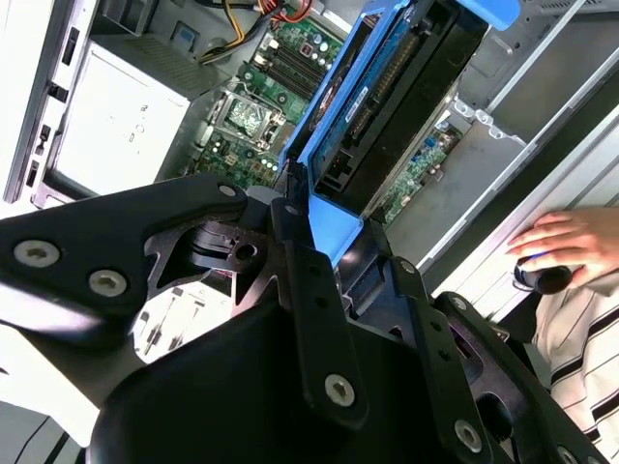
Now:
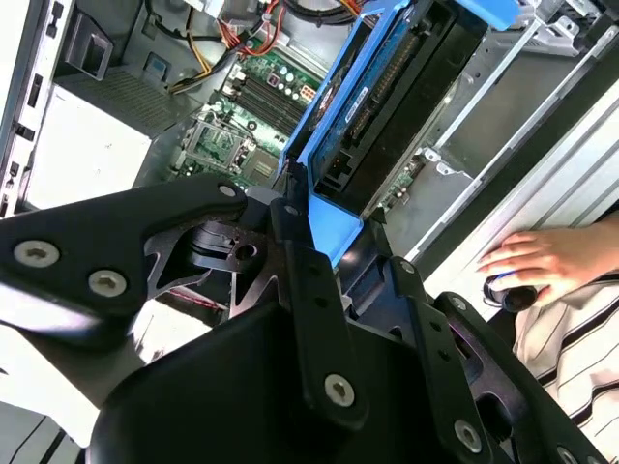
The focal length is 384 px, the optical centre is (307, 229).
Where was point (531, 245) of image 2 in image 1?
[567, 224]
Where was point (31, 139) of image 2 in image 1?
[64, 100]
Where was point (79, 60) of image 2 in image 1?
[117, 14]
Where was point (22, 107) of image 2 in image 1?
[56, 65]
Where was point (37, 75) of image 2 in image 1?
[73, 29]
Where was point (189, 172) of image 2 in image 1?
[215, 148]
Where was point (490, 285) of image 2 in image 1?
[522, 267]
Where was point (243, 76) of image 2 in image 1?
[276, 45]
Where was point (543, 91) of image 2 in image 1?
[601, 50]
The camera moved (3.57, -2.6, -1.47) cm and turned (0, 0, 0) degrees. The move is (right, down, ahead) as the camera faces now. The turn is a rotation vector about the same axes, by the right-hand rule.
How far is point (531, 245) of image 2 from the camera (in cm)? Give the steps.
In image 1: (567, 224)
Lens distortion: small
With the camera's turn undone = (567, 224) rotated by (0, 0, 0) degrees = (567, 224)
Shift in x = 567 - 531 = 36 px
Pixels from centre = 567 - 307 = 260 px
Depth = (focal length × move right - pixels from centre × move ahead) / shift = (384 × 3.57 - 260 × (-1.47)) / 36 = (1370.88 - (-382.2)) / 36 = 1753.08 / 36 = 48.7 cm
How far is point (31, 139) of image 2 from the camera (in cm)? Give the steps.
In image 1: (64, 100)
Lens distortion: small
With the camera's turn undone = (64, 100) rotated by (0, 0, 0) degrees = (64, 100)
Shift in y = 100 - 139 = -39 px
Pixels from centre = 100 - 229 = -129 px
Depth = (focal length × move down - pixels from centre × move ahead) / shift = (384 × (-2.6) - (-129) × (-1.47)) / (-39) = (-998.4 - 189.63) / (-39) = -1188.03 / (-39) = 30.5 cm
